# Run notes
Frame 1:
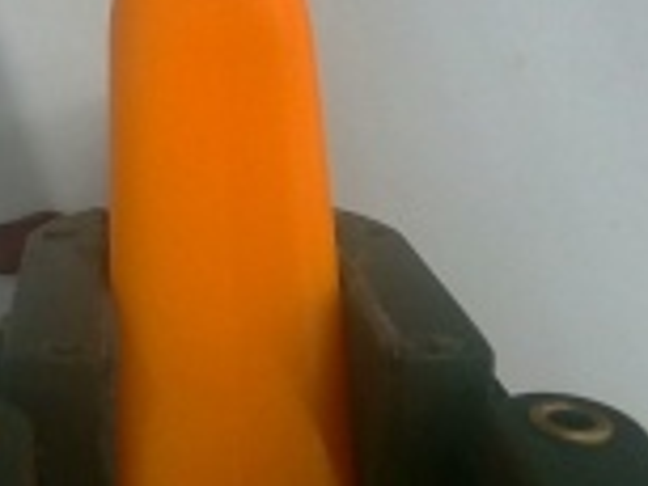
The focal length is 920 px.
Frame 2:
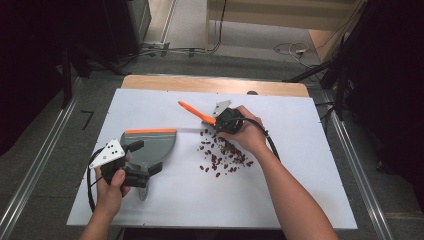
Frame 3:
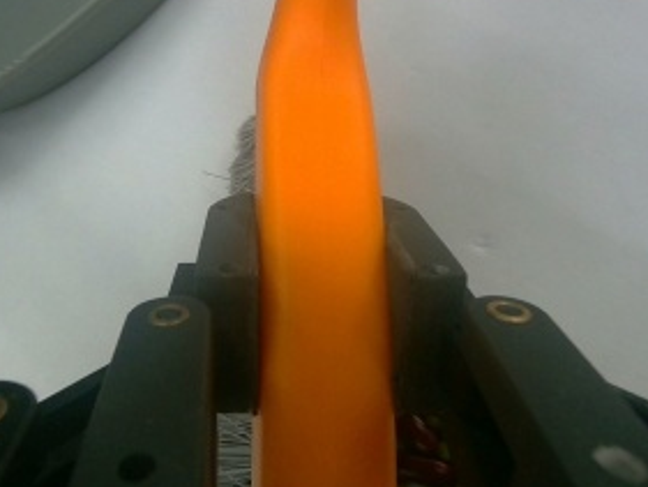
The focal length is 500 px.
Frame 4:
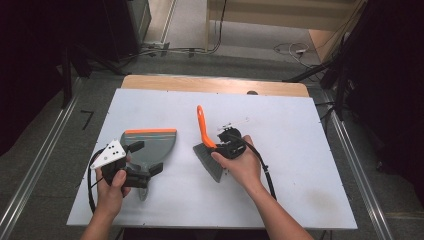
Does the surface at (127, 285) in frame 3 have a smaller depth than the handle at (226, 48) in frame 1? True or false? False.
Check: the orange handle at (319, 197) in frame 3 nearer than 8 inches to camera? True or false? True.
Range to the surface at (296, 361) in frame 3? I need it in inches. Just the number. 3.0
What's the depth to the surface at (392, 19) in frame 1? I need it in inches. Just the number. 7.7
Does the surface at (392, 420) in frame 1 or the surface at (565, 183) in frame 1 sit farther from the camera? surface at (565, 183) in frame 1
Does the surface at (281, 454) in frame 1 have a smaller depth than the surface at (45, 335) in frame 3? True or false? True.
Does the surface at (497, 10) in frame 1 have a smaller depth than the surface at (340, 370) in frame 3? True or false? False.
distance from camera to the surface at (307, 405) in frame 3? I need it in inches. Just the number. 3.0
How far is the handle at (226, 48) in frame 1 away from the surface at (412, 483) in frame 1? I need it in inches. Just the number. 1.6
